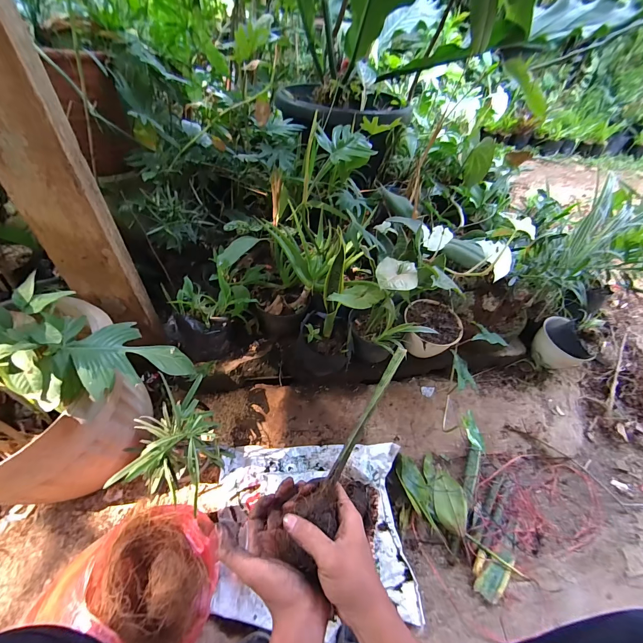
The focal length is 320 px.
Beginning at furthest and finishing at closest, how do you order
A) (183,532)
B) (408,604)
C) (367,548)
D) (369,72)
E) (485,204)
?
1. (485,204)
2. (369,72)
3. (408,604)
4. (183,532)
5. (367,548)

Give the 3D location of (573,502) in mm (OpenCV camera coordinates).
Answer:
(603, 433, 761)

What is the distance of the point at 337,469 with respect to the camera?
0.37 m

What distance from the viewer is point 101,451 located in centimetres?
55.8

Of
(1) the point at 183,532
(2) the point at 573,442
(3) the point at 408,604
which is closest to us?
(1) the point at 183,532

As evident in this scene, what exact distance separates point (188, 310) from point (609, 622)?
2.696ft

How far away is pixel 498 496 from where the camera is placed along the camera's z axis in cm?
73.3

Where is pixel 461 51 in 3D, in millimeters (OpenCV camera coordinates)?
(400, -768, 906)

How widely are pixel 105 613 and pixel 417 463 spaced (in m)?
0.63

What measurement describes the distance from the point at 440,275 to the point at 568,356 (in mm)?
543

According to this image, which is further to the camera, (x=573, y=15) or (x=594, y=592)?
(x=573, y=15)

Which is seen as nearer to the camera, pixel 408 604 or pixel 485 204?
pixel 408 604

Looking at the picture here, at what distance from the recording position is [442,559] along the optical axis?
0.66m

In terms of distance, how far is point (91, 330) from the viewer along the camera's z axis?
1.765 ft

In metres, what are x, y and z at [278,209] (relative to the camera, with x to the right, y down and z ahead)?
(-0.113, -0.294, 0.837)

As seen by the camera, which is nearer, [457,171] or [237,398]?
[237,398]

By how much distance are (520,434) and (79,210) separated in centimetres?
107.2

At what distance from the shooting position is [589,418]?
883 millimetres

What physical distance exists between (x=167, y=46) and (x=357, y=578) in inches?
55.12

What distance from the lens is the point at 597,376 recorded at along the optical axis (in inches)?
37.85

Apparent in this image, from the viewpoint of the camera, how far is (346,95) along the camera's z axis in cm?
105.1

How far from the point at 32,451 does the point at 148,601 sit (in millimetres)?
261

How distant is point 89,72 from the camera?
2.511ft
